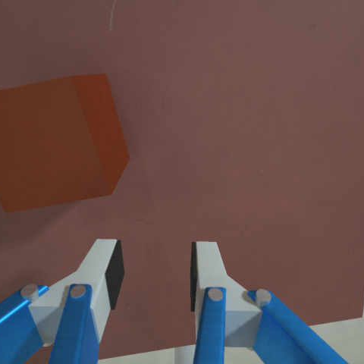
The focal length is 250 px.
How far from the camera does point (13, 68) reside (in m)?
0.116

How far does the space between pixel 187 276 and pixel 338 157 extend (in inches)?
4.67

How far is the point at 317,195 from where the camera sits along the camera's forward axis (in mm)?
146

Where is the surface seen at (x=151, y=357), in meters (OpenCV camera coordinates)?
(-0.146, 0.837, 1.190)

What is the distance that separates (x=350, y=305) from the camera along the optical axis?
18.6 cm

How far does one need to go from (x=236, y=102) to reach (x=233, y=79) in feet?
0.035

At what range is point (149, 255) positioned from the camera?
0.162 m

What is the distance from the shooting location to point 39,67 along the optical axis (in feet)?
0.379

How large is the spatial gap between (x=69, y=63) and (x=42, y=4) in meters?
0.024

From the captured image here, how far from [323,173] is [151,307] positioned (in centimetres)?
14.7

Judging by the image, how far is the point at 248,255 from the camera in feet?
0.538

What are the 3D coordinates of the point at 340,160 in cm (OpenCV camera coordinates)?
(8.8, -1.2, 13.8)

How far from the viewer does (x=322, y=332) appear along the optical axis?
114.3 centimetres

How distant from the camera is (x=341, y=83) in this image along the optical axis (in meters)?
0.121

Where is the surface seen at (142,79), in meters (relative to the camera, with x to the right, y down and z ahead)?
(-0.019, -0.049, 0.118)

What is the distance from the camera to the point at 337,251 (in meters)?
0.165
